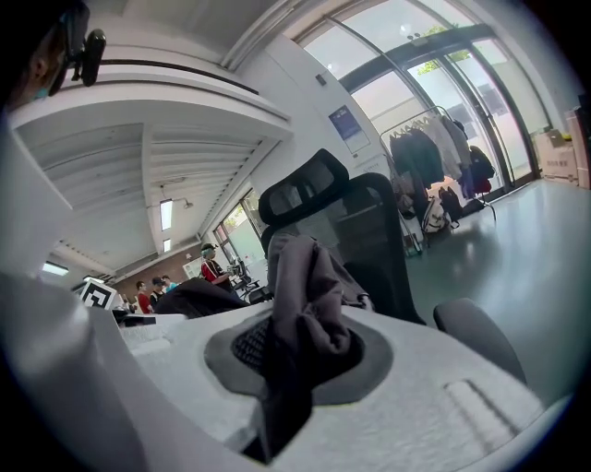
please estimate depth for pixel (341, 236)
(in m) 0.44 meters
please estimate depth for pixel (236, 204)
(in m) 3.69 meters
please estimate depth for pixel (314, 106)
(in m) 1.70 meters
